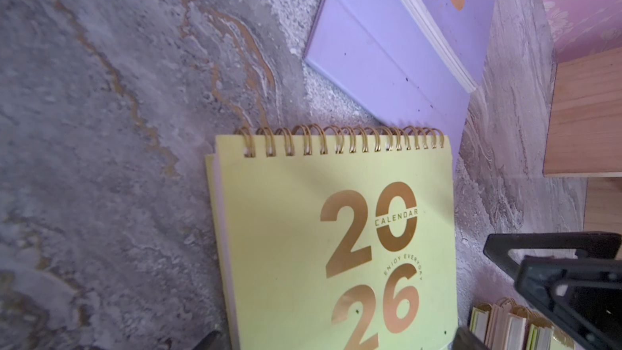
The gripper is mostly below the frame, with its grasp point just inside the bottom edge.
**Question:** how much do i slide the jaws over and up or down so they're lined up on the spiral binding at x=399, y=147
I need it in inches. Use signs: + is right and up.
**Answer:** +1.3, +1.6

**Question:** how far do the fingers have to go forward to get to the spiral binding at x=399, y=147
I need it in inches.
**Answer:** 3.3

